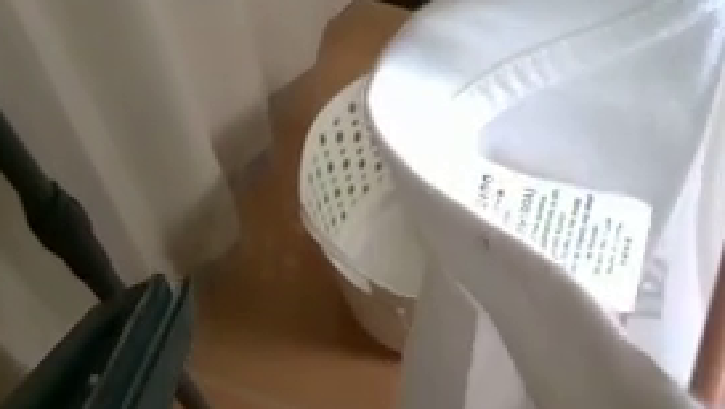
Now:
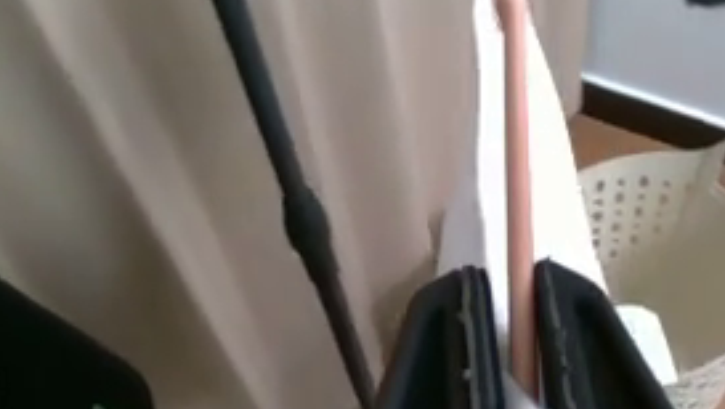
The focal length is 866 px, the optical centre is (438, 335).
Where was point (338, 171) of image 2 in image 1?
[95, 112]
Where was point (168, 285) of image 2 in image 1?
out of view
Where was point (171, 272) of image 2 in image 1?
out of view
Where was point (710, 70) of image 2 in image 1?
out of view
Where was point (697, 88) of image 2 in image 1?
out of view
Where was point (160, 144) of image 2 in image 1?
out of view
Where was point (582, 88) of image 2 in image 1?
out of view
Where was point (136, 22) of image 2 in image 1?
out of view
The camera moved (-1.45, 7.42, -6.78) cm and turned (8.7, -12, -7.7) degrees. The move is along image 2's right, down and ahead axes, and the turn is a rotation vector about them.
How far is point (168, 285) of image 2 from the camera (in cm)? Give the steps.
In image 1: out of view, so can't triangulate
Estimated depth ~ 84.9 cm
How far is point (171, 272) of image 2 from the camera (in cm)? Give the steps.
In image 1: out of view, so can't triangulate
Estimated depth ~ 83.7 cm
